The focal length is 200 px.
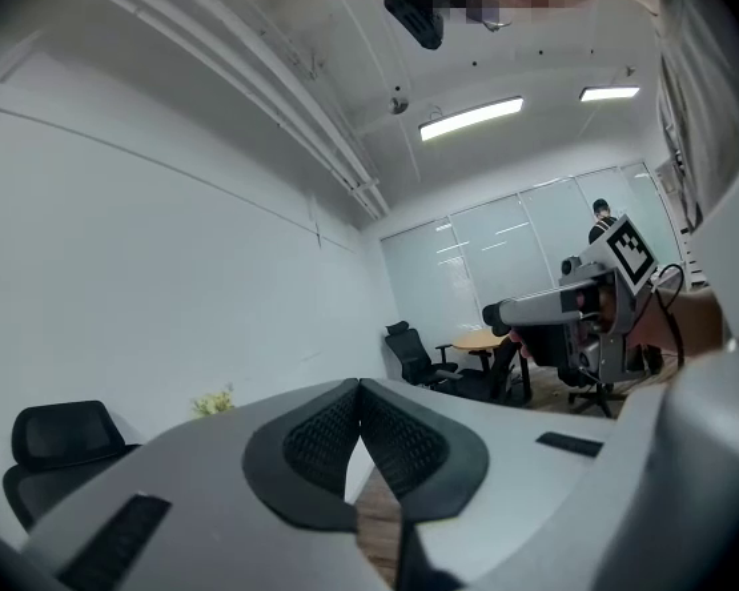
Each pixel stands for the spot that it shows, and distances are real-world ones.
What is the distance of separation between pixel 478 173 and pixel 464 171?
0.684 feet

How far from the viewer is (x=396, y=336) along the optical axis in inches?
97.97

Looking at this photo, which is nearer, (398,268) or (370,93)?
(370,93)

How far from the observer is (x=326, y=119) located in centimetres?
117.3

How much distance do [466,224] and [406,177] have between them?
1.15m

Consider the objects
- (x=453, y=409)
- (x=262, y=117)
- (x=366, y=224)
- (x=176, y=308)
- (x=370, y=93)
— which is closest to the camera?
(x=453, y=409)

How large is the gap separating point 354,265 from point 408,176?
1714 millimetres

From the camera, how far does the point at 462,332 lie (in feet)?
8.45

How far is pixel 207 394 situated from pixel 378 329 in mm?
2029

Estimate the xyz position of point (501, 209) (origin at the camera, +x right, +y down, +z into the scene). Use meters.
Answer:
(1.773, -1.116, 2.285)

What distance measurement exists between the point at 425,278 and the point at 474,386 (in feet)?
5.39

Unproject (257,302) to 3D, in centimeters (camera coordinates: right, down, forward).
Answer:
(-58.4, 4.5, 96.7)

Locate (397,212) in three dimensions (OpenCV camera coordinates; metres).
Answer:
(0.429, -1.249, 2.858)

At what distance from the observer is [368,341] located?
84.17 inches

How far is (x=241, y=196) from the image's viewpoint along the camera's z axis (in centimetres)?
94.8

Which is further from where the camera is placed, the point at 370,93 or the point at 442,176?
the point at 442,176

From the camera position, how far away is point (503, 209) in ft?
7.44

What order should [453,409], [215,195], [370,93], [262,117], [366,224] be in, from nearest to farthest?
[453,409] < [215,195] < [262,117] < [370,93] < [366,224]

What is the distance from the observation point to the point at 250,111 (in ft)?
3.37

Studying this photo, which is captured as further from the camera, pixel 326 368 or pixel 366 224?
pixel 366 224

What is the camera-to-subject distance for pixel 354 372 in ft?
5.63

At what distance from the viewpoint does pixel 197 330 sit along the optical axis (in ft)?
2.12

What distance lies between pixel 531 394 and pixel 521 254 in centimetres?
165.8
